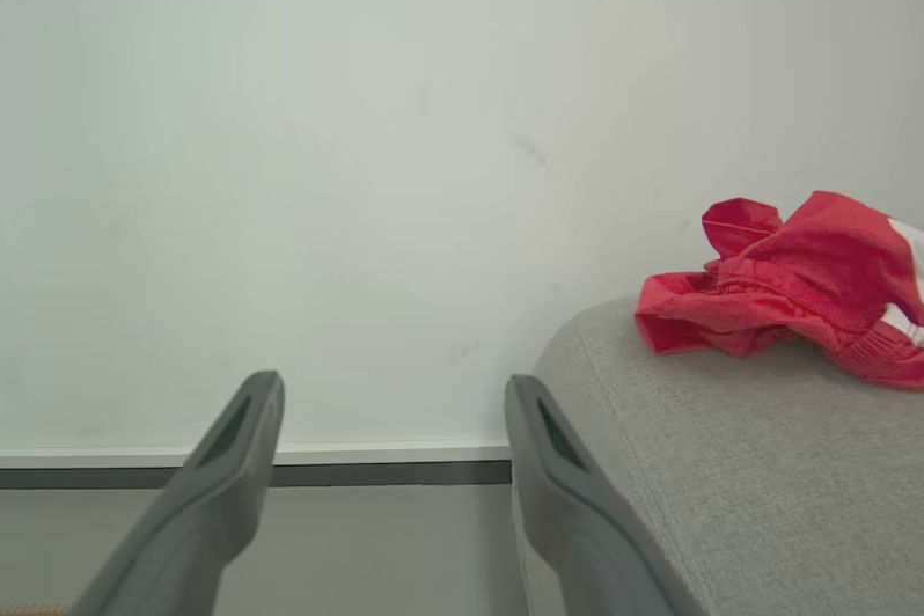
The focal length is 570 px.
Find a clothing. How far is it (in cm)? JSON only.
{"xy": [835, 277], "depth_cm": 31.4}
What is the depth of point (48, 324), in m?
0.662
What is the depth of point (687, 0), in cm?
47.4
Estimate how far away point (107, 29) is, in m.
0.503
